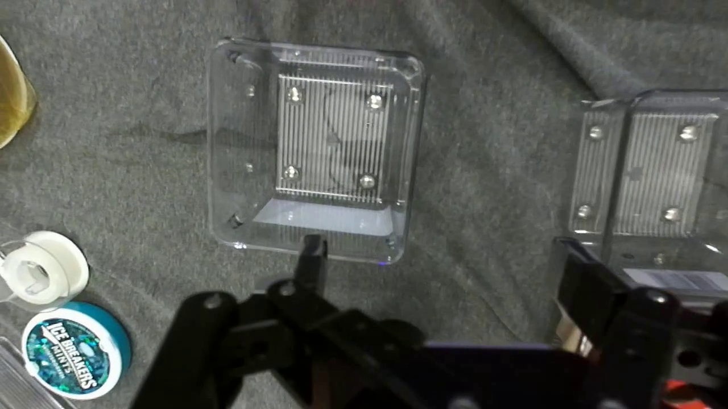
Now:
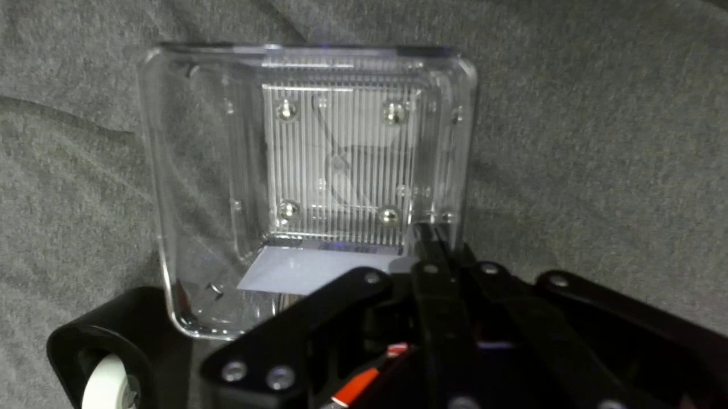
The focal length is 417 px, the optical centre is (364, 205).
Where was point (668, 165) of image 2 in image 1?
out of view
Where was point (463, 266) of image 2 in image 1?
on the gripper
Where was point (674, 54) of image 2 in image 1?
out of view
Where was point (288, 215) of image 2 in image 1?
moved
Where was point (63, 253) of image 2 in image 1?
hidden
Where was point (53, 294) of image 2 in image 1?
hidden
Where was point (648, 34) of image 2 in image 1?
out of view
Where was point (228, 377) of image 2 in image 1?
on the gripper
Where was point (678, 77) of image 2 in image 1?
out of view
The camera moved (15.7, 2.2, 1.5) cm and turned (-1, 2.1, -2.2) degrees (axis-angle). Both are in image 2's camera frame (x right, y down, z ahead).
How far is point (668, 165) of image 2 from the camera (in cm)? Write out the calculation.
Same point in image 1: out of view, so can't triangulate
Depth by eye ≈ 24.5 cm
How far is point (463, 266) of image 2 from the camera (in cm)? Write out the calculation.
Same point in image 1: it moves with the camera, so can't triangulate
Depth by eye ≈ 13.6 cm
